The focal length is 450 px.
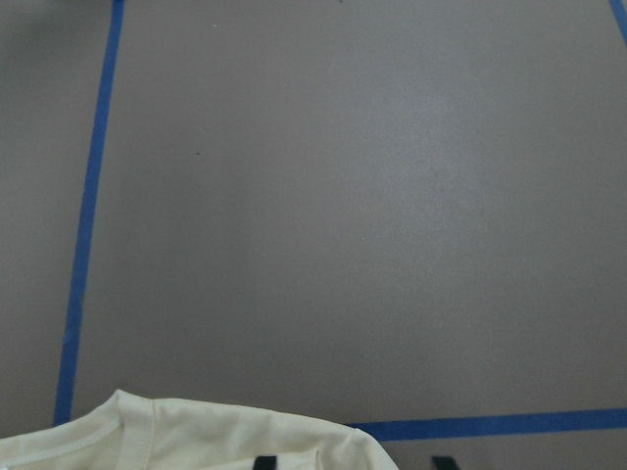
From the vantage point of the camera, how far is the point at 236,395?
259 mm

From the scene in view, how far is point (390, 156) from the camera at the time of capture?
0.312 m

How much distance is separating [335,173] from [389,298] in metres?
0.092

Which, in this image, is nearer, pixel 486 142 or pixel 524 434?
pixel 524 434

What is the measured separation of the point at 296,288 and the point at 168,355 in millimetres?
85

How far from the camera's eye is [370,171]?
0.308 m

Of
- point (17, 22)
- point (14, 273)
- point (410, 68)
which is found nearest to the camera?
point (14, 273)

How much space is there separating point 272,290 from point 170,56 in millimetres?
209

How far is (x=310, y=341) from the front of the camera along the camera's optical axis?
10.55 inches

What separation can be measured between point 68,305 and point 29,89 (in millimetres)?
184

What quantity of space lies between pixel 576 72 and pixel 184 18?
0.306 m

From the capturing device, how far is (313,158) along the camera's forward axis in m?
0.315

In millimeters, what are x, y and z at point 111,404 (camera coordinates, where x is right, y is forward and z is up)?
(-113, 251, -95)

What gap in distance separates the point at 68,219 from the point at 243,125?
13.6 centimetres

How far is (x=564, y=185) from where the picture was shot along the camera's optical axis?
0.297 meters

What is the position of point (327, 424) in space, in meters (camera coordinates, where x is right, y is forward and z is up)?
(0.007, 0.247, -0.104)

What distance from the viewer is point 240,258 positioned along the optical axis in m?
0.290

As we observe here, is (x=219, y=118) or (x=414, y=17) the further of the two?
(x=414, y=17)

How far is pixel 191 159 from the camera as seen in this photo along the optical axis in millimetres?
319

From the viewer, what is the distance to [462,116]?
1.053 feet

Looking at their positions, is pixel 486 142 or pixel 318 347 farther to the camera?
pixel 486 142

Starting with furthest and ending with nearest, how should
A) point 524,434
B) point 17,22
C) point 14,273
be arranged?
point 17,22, point 14,273, point 524,434

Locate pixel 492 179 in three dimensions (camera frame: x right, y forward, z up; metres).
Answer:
(0.118, 0.301, 0.036)
